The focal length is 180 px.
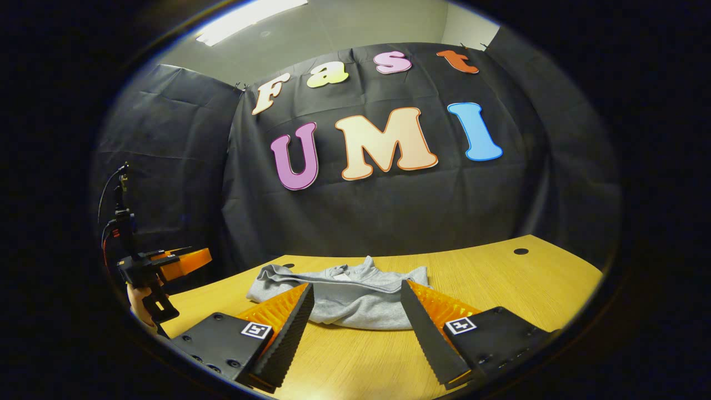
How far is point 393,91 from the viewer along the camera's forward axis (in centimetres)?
62.1

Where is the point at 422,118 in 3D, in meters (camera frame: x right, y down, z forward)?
(0.269, -0.395, 0.599)

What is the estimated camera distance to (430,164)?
60.0 centimetres

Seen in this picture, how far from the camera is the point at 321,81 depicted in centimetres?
70.0

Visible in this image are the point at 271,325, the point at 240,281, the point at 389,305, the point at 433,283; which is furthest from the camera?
the point at 240,281

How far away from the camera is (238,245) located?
2.763ft

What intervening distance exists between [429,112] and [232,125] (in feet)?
3.557

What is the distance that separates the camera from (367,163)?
0.660 metres

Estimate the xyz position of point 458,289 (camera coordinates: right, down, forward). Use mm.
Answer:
(239, 225, 319)

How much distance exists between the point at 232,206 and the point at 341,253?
680 millimetres

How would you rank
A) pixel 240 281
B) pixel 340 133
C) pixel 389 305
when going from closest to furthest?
pixel 389 305, pixel 240 281, pixel 340 133

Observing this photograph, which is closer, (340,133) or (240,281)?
(240,281)

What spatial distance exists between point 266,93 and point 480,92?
1153mm

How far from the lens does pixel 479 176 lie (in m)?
0.548

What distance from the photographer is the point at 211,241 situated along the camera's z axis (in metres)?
0.734

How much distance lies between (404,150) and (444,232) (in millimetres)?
382

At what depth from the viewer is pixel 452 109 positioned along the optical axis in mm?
557

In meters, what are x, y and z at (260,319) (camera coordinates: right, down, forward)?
(-0.058, 0.079, 0.073)

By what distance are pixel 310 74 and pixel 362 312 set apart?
1164 millimetres

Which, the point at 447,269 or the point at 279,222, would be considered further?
the point at 279,222

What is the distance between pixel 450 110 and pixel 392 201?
0.508m

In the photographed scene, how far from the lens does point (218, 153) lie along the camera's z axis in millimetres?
760

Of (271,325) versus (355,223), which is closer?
(271,325)
